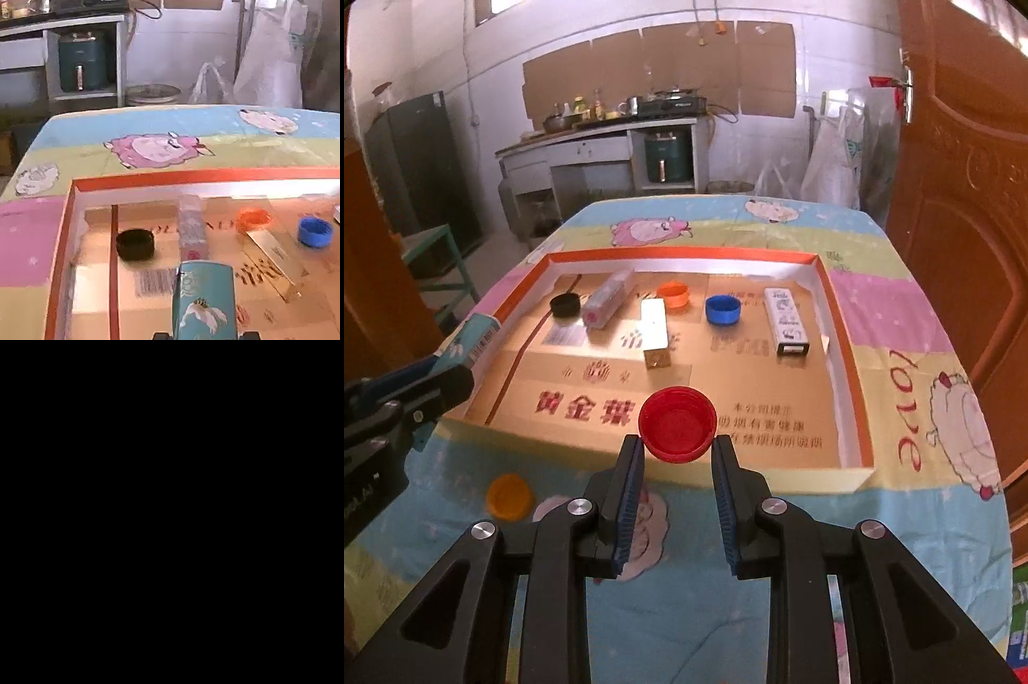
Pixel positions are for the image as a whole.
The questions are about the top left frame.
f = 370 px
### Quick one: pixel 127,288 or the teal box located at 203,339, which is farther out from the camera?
Pixel 127,288, it's more distant.

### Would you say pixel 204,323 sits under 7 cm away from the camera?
Nope.

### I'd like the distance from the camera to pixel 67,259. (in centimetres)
Around 26.2 cm.

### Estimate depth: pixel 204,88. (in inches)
51.8 in, roughly.

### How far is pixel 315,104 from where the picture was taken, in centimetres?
The camera is 156.5 cm from pixel 315,104.

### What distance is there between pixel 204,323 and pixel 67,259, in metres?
They're about 0.171 m apart.

